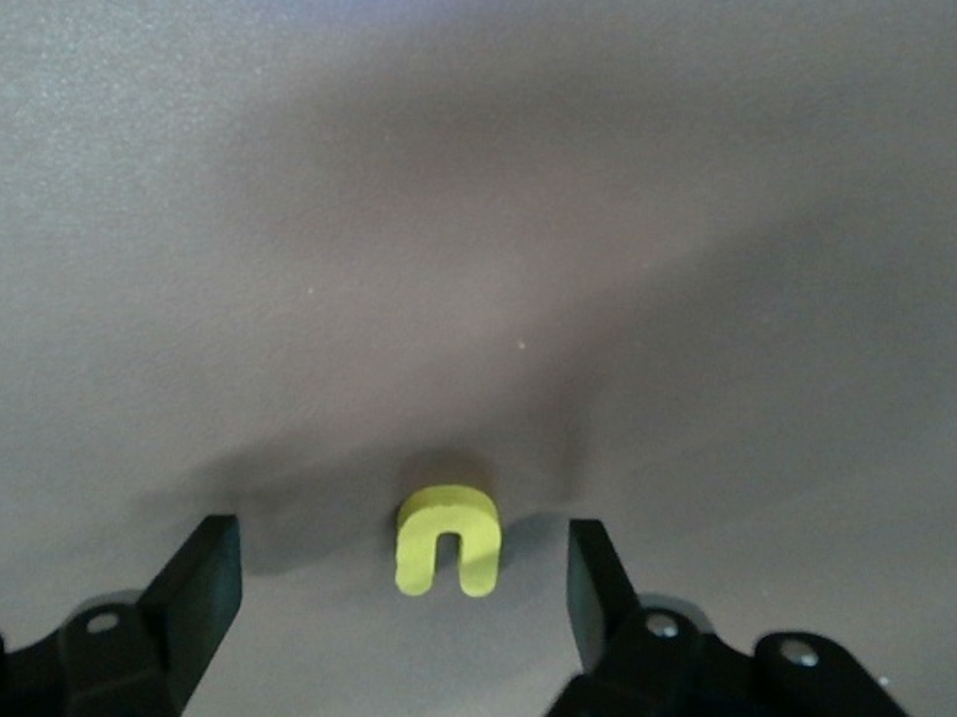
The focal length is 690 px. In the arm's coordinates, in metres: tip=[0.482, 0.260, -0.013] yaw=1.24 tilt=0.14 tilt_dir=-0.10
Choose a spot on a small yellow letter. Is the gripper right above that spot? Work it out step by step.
Small yellow letter: pixel (444, 509)
Spot straight below the gripper: (409, 544)
Error right in the image ≈ 0.008 m
Error up in the image ≈ 0.017 m
Image right, in the arm's axes = (cos(yaw), sin(yaw)) = (cos(1.24), sin(1.24)) = (0.325, 0.946)
Image up, in the arm's axes = (-sin(yaw), cos(yaw)) = (-0.946, 0.325)
Move = error right * image right + error up * image up = 0.008 * (0.325, 0.946) + 0.017 * (-0.946, 0.325) = (-0.013, 0.013) m
Target = tip + move = (0.482, 0.260) + (-0.013, 0.013) = (0.469, 0.273) m
Length of the move = sqrt((-0.013)^2 + 0.013^2) = 0.018 m
Lined up (within 0.02 m)? 0.018 < 0.02, so yes
